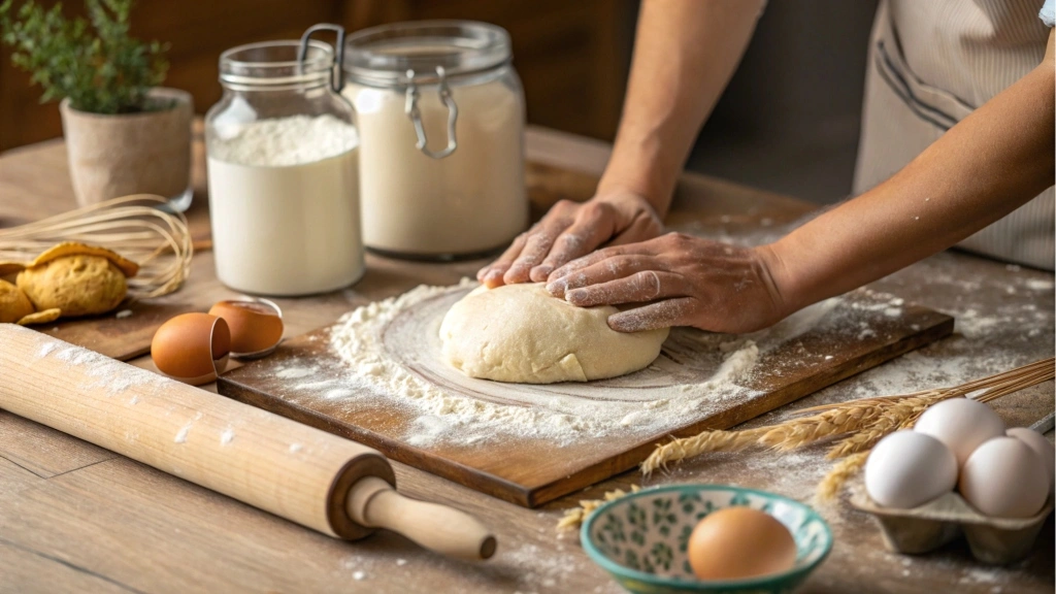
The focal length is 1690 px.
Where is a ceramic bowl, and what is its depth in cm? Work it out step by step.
Location: (668, 526)
Edges: (580, 537), (831, 537)
Size in the image = 831 - 580 = 251 px
Real size ≈ 13.6 cm
Depth = focal length · real size / size in the image = 1690 · 13.6 / 251 = 91.6 cm
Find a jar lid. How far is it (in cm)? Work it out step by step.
Location: (425, 52)
Edges: (344, 60), (509, 43)
Size in the image = √((509 - 344)² + (60 - 43)²) = 166 px
Real size ≈ 13.6 cm
Depth = focal length · real size / size in the image = 1690 · 13.6 / 166 = 138.5 cm
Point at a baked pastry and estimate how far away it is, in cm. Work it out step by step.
Location: (74, 285)
Edges: (15, 283), (127, 287)
Size in the image = √((127 - 15)² + (287 - 283)²) = 112 px
Real size ≈ 8.1 cm
Depth = focal length · real size / size in the image = 1690 · 8.1 / 112 = 122.2 cm
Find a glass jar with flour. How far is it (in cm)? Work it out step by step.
Location: (283, 171)
Edges: (278, 42), (290, 294)
Size in the image = √((290 - 278)² + (294 - 42)²) = 252 px
Real size ≈ 19.1 cm
Depth = focal length · real size / size in the image = 1690 · 19.1 / 252 = 128.1 cm
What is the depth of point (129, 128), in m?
1.422
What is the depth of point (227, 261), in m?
1.303
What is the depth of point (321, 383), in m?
1.134
